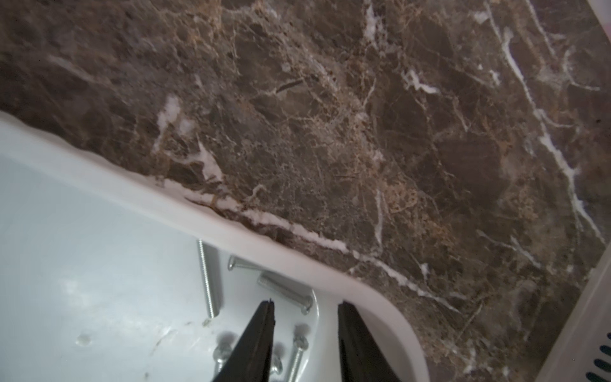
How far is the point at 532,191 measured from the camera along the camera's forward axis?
0.178 metres

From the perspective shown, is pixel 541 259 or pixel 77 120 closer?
pixel 77 120

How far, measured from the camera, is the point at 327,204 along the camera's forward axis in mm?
130

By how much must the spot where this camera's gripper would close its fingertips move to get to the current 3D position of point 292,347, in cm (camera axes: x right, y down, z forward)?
(-0.6, 3.3, 2.9)

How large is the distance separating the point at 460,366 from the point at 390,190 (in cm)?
14.3

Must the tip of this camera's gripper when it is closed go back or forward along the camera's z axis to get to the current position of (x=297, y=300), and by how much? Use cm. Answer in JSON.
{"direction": "forward", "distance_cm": 2.8}

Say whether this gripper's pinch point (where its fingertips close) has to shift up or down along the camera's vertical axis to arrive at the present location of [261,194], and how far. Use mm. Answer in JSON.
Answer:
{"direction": "up", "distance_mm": 49}

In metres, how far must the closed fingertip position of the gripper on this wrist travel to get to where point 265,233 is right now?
0.044

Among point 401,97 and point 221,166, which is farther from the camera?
point 401,97

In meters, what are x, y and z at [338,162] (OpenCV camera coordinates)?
(0.022, -0.017, 0.131)

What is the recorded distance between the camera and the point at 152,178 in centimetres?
10.5

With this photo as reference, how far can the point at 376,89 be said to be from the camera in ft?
0.445

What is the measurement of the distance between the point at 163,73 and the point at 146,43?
1.4 centimetres

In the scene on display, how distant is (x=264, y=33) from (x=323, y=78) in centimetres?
3.9

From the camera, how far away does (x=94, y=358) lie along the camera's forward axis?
0.100 meters

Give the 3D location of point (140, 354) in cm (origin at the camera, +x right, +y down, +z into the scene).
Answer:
(-7.9, 7.4, 10.5)

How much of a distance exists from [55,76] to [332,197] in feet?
0.461

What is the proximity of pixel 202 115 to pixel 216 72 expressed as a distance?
0.073 feet

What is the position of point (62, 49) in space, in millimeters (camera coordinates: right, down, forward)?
(-105, -58, 94)

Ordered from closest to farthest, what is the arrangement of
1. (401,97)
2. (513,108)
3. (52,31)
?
1. (52,31)
2. (401,97)
3. (513,108)

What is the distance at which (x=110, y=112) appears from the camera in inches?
3.91

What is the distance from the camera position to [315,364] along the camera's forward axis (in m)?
0.129

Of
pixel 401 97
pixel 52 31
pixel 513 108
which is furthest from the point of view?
pixel 513 108

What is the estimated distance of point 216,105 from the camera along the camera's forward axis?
0.111 m

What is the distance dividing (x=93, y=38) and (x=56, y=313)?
0.115 meters

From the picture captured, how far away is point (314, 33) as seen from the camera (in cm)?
12.3
